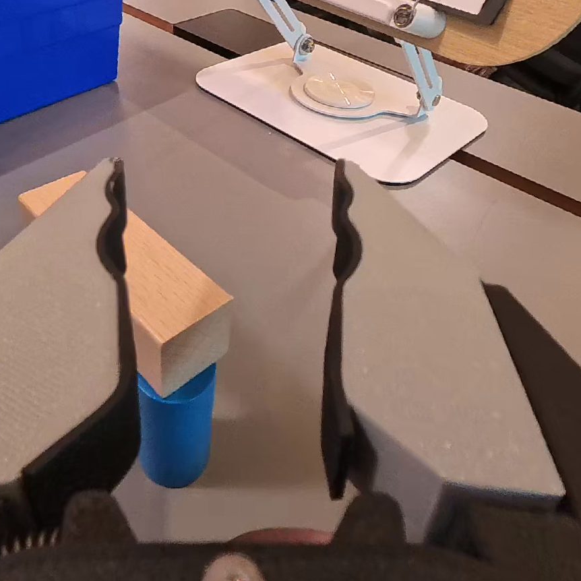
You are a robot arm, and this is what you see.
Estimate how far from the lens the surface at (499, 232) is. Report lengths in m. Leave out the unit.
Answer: 0.373
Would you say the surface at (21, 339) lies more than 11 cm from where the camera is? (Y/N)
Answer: N.
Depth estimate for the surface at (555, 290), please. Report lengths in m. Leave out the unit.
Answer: 0.342
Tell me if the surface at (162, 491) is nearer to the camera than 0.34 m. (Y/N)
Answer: Y.
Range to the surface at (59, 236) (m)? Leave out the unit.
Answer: 0.097
